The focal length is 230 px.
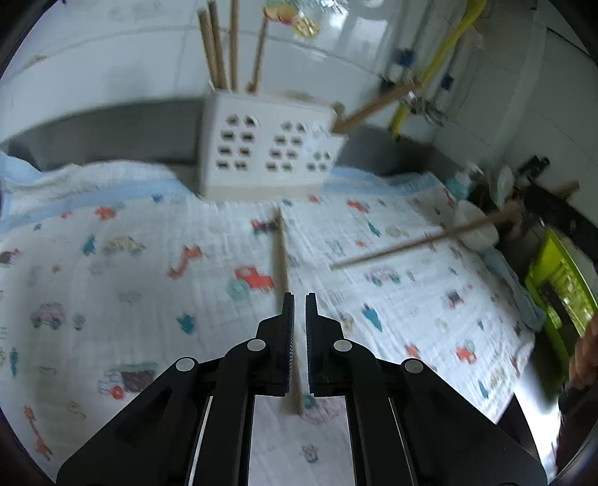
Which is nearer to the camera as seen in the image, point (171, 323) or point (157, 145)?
point (171, 323)

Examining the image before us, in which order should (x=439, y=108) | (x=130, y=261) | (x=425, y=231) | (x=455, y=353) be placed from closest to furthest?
(x=130, y=261) < (x=455, y=353) < (x=425, y=231) < (x=439, y=108)

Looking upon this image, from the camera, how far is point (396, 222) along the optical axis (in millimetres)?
376

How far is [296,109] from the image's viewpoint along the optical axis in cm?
22.4

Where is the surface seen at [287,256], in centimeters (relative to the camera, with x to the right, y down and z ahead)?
(-1.5, 1.6, 24.4)

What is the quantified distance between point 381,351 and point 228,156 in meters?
0.261

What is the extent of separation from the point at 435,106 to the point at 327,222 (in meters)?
0.411

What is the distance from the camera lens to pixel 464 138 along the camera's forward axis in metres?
0.467

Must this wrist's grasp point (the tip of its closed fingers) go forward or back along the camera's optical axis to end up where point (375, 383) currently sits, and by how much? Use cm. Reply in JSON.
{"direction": "back", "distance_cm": 7.3}

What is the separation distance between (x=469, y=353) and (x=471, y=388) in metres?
0.051

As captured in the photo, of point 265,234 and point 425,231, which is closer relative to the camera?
point 265,234

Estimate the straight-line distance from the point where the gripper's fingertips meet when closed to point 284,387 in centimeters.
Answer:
6.9

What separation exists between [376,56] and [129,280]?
509mm

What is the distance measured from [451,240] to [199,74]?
21.02 inches

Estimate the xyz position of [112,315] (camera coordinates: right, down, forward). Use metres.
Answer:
(-0.158, 0.062, 0.137)

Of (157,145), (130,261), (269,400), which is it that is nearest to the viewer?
(269,400)

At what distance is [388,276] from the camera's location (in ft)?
0.894

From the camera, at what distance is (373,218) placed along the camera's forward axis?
361 mm

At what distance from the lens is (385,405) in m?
0.048

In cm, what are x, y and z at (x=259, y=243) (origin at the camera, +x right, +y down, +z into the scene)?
(-4.6, 0.2, 25.0)

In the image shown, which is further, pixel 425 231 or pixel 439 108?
pixel 439 108

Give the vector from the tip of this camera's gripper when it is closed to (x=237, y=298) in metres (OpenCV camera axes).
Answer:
(-0.056, 0.015, 0.063)

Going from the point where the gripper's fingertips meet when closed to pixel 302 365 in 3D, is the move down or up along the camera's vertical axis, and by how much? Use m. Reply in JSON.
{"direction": "down", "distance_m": 0.064}

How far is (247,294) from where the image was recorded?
200 mm

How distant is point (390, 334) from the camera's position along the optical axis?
0.210m

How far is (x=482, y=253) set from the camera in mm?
402

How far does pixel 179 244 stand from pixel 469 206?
1.874 feet
